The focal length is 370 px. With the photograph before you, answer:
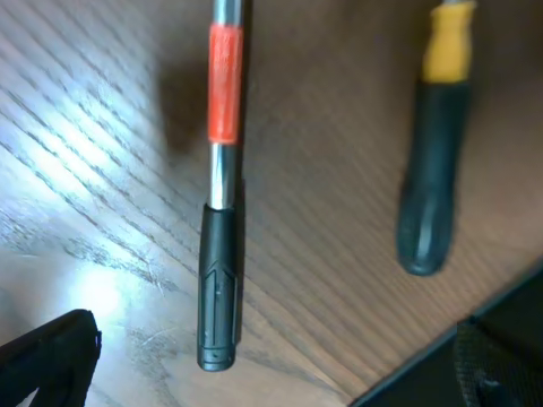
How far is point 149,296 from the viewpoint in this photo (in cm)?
15.5

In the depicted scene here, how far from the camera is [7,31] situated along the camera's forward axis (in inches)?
4.35

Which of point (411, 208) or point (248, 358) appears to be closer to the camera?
point (411, 208)

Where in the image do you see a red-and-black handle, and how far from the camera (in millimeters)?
[220, 244], 136 millimeters

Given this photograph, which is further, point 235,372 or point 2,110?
point 235,372

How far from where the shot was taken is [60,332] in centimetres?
8.1

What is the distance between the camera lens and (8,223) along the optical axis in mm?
135

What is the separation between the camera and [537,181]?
0.512 feet

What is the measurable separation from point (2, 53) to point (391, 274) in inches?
6.57

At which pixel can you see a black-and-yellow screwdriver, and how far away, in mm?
(434, 147), 128 mm

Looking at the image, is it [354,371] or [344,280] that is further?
[354,371]

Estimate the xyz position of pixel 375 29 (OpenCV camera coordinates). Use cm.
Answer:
(3.5, -5.9, 12.3)

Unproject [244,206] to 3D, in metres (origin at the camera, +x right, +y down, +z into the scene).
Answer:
(-0.010, 0.001, 0.144)

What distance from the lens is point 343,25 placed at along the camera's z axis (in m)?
0.12

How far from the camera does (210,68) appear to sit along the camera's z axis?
0.369 ft

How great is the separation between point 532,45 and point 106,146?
157 mm

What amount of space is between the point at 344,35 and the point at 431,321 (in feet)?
0.47

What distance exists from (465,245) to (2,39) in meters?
0.19

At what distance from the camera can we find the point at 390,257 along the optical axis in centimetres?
16.3
